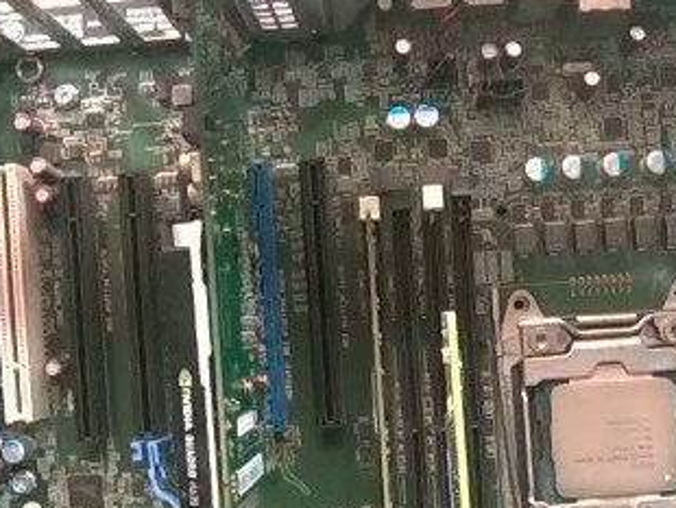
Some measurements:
(1) Based on this photo, what's the distance between the processor socket at pixel <611, 452> and the spot at <310, 46> in millimetres?
Solution: 173 mm
(2) How far away does the spot at <27, 500> sit from the point where this was shot in millimetres?
Solution: 304 mm
(3) Camera-to-processor socket at pixel <611, 452> range in millimetres?
Solution: 280 mm
(4) Tell me the distance from the viewpoint to the spot at <363, 203>. I need it in millimetres.
Solution: 279 mm
(5) camera to the spot at <125, 173> distance pls
I need it in millimetres.
Solution: 308 mm
(6) The spot at <310, 46> — depth in millimetres?
Solution: 306 mm
(7) What distance separates the spot at <437, 286> from the camera in millimetres?
Solution: 292 mm
